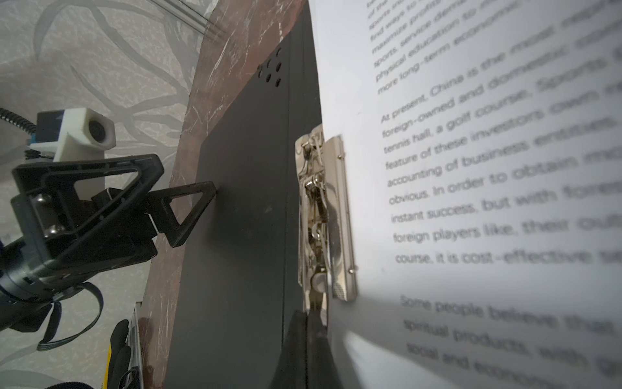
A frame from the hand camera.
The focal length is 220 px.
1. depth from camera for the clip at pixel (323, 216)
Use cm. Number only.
10.4
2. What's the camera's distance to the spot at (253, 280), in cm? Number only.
15.2
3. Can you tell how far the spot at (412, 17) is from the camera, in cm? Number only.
8.8
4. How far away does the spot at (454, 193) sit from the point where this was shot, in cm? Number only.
6.7
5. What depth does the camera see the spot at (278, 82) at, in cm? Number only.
18.3
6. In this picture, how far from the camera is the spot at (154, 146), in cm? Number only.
58.2
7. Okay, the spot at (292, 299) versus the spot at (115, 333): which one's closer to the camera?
spot at (292, 299)
